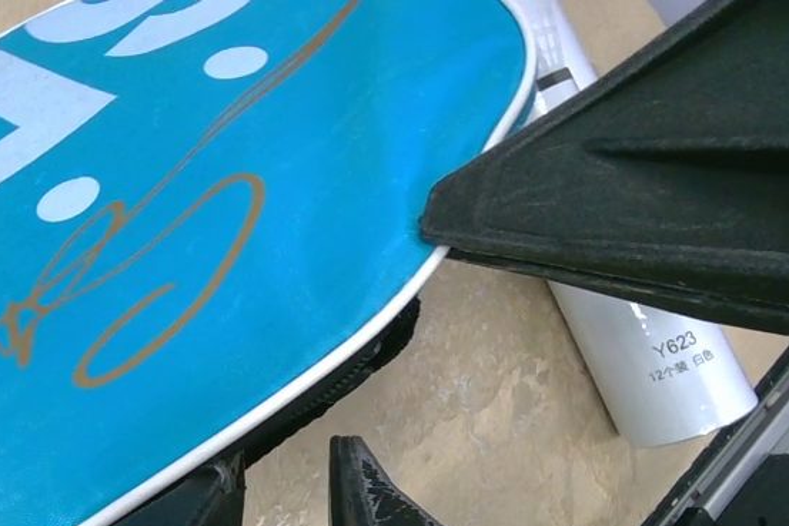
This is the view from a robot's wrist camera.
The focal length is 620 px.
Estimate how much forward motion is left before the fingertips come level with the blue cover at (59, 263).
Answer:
4.0 cm
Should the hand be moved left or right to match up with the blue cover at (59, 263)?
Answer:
left
